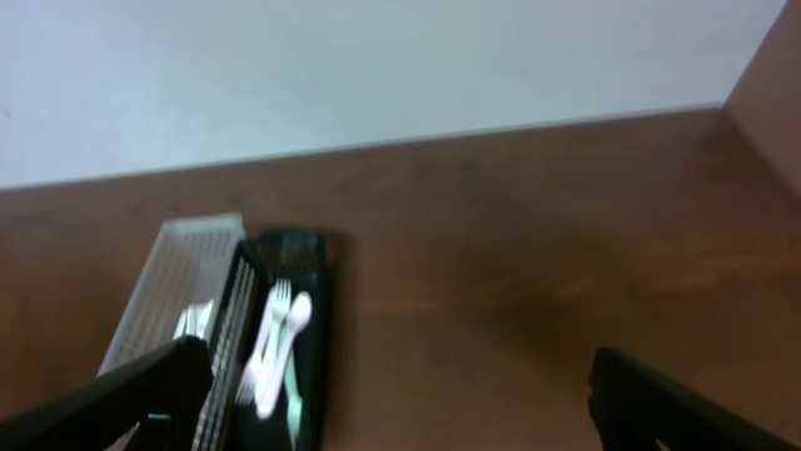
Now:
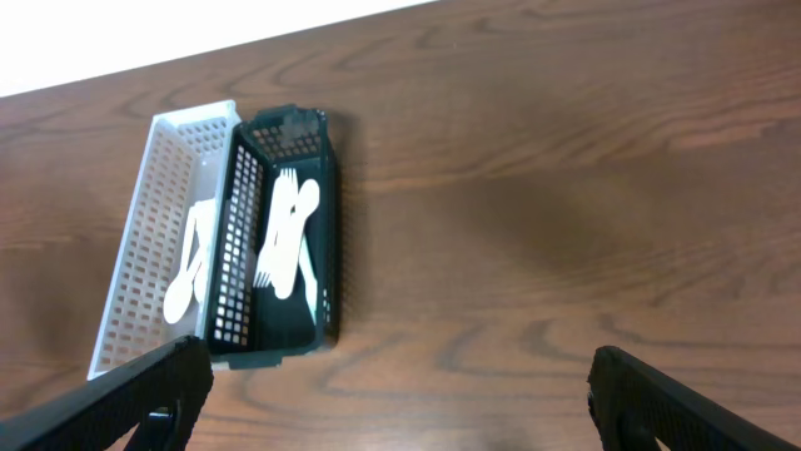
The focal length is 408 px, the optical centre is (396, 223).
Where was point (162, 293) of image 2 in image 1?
hidden
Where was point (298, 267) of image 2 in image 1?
[283, 385]
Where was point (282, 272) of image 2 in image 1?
[265, 390]
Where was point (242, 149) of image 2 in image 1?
[242, 260]
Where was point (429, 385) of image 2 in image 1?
out of view
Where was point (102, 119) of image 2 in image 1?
[110, 217]
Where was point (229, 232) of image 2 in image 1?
[219, 343]
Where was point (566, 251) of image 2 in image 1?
[548, 385]
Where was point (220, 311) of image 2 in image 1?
[199, 430]
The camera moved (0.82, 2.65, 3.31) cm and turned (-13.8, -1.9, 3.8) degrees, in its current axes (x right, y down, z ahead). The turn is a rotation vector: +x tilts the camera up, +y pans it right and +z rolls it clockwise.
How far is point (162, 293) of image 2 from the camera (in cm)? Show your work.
In image 1: hidden, so can't triangulate
Depth ~ 50.9 cm
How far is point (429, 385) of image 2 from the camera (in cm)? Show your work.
In image 1: out of view, so can't triangulate
Depth ~ 42.2 cm
